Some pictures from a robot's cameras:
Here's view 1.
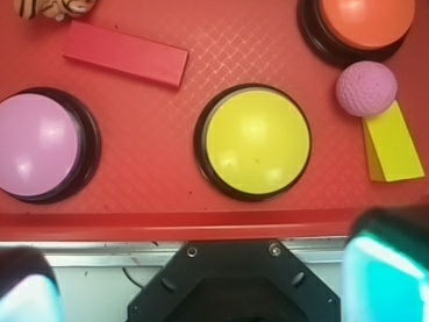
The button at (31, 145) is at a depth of 0.252 meters.
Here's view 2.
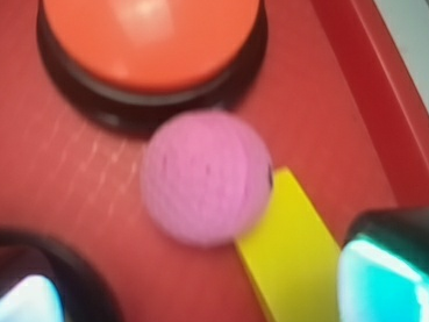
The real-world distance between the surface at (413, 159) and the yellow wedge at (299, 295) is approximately 0.064 meters.
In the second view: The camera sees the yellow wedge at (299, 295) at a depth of 0.122 meters.
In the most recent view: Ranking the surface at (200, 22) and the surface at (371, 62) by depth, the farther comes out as the surface at (371, 62).
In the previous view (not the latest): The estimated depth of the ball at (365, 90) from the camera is 0.264 meters.
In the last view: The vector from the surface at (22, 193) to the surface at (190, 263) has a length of 0.063 meters.
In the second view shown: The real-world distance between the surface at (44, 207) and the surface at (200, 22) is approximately 0.082 meters.
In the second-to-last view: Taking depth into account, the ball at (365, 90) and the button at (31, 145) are 0.231 meters apart.
